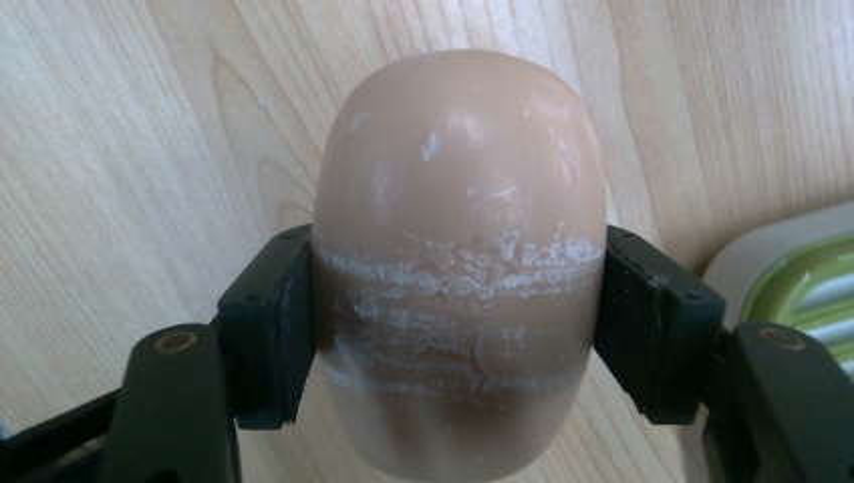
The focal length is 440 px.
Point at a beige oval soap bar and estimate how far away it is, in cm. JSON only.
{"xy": [458, 238], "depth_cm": 7.2}
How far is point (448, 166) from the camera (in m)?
0.071
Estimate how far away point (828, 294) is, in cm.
15.1
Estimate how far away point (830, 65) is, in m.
0.136
